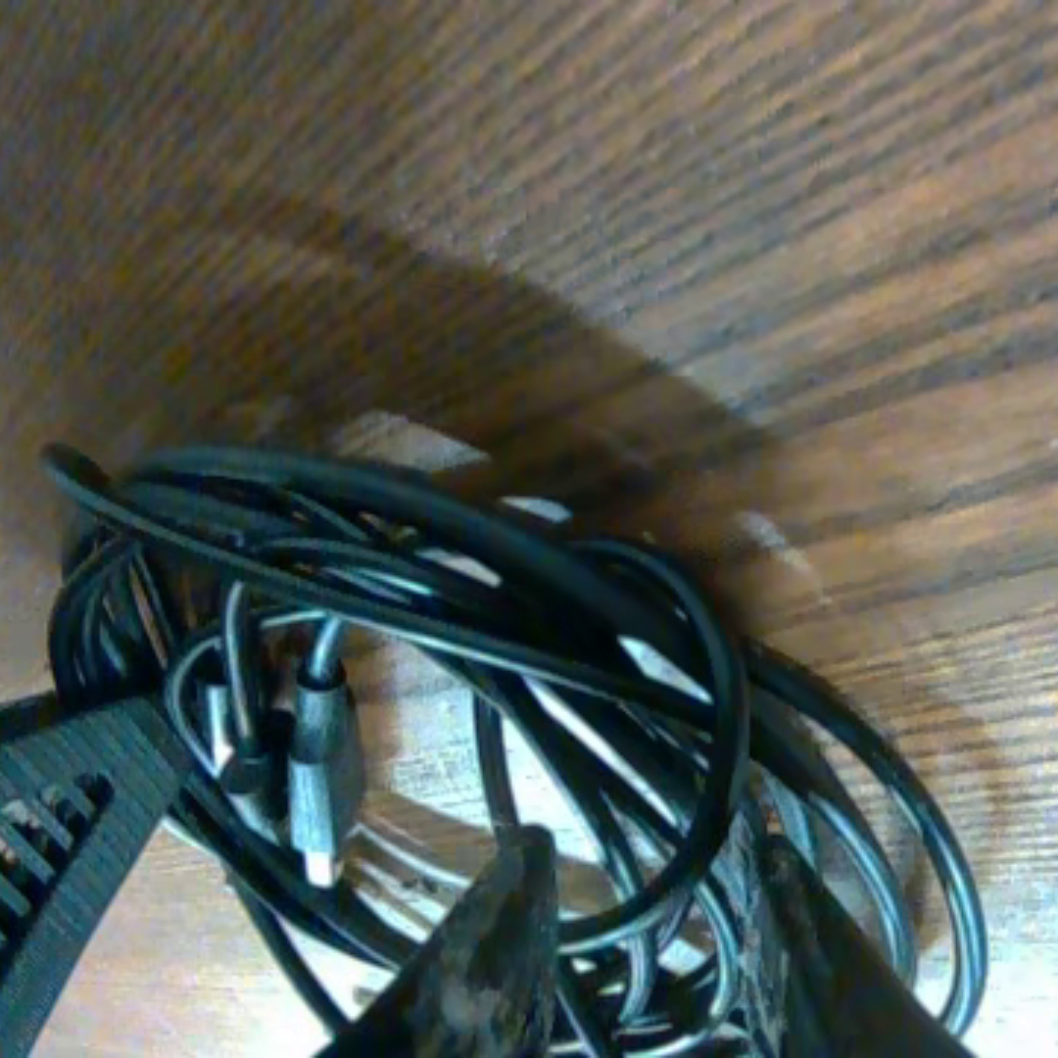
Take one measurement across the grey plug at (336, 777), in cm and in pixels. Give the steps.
Actual span ≈ 1.2 cm
Edges: (289, 777), (362, 777)
Apparent span = 362 - 289 = 73 px
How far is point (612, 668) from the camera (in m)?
0.105
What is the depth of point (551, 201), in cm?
8.9
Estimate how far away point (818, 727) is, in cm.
11.0
